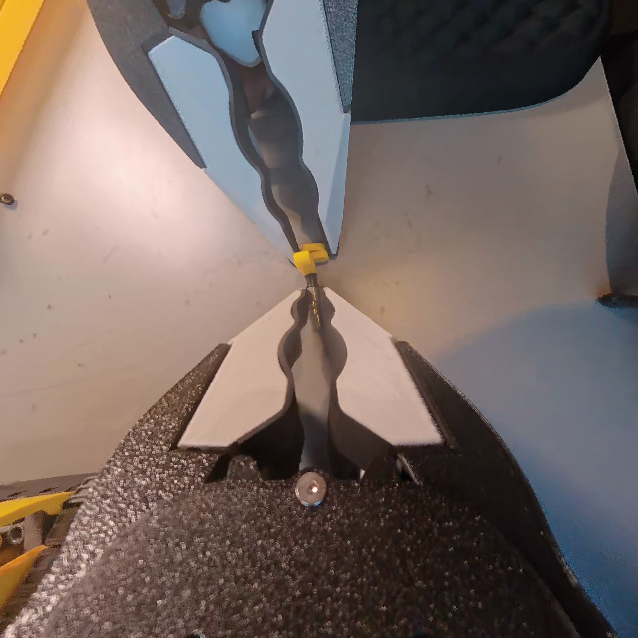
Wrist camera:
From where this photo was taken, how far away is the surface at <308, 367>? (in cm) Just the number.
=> 14.9
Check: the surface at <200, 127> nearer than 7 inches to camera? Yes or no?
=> yes
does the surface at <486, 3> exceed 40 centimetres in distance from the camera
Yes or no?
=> no
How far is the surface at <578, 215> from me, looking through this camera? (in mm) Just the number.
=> 144
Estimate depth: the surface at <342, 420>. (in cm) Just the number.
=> 7.1
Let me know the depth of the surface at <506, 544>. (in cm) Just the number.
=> 4.5
